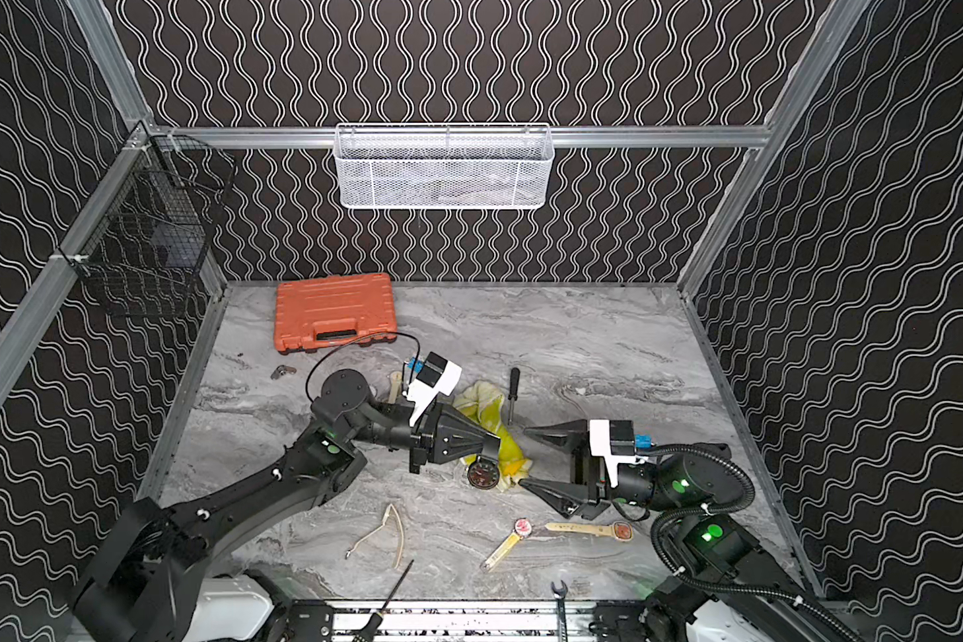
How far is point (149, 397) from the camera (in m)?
0.984
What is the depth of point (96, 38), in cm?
80.4
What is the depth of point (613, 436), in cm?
53.5
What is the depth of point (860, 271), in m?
0.749
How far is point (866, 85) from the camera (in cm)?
75.8
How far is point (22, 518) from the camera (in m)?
0.667
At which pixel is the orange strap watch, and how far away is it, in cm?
(619, 532), 84.6 cm
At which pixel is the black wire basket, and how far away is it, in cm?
(143, 246), 96.0 cm
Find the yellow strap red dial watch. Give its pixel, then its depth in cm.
(522, 528), 85.7 cm
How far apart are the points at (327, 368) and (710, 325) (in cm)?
91.3
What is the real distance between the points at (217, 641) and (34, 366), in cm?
48.6
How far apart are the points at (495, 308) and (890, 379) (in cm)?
70.9
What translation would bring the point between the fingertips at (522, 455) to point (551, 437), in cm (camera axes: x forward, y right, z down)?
3.1, 4.4, -1.6
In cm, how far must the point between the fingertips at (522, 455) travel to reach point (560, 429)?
5.8
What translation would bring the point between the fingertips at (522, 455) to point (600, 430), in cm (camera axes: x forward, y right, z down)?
-7.9, 7.0, -4.7
